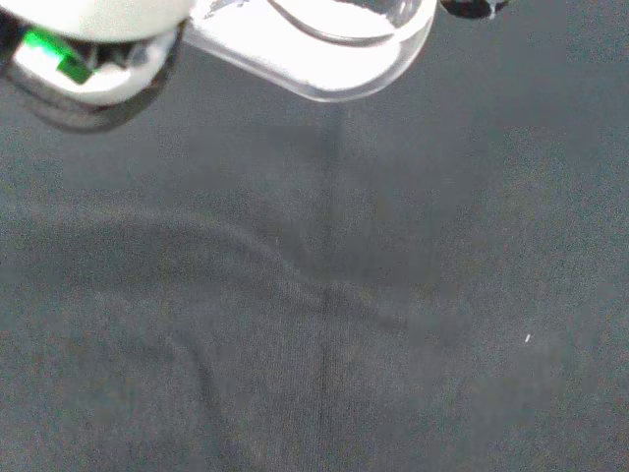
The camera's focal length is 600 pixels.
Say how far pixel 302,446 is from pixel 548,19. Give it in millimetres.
Approximately 331 millimetres.
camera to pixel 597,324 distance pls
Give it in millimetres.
Somewhere near 232 millimetres.
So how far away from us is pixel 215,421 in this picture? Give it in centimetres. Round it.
Its depth is about 19 centimetres.
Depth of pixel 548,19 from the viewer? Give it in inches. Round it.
15 inches.
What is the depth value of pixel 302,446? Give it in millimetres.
That's 185 millimetres.
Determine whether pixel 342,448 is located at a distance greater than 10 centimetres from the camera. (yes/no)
yes
